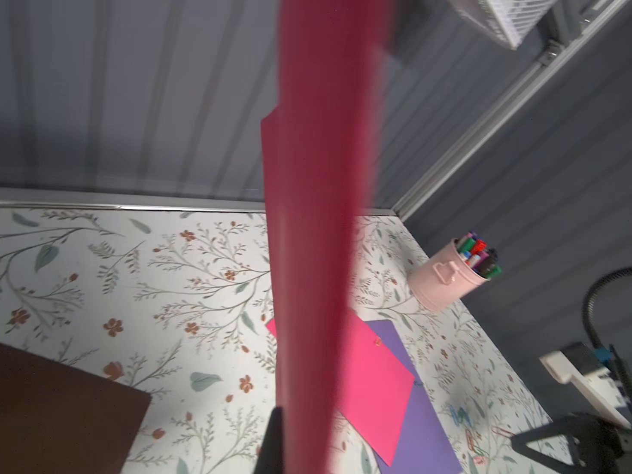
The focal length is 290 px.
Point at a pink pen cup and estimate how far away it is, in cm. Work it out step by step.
Pixel: (444, 280)
Edge pixels: (418, 300), (466, 263)
Size in the image = √((466 - 418)² + (300 - 263)²) = 61 px
True size ≈ 11.0 cm
Depth = focal length × true size / size in the image = 290 × 11.0 / 61 = 52.3 cm
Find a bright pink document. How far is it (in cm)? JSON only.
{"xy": [375, 383], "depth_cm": 40.3}
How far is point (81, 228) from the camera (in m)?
0.320
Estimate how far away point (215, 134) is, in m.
0.400
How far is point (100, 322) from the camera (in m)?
0.274
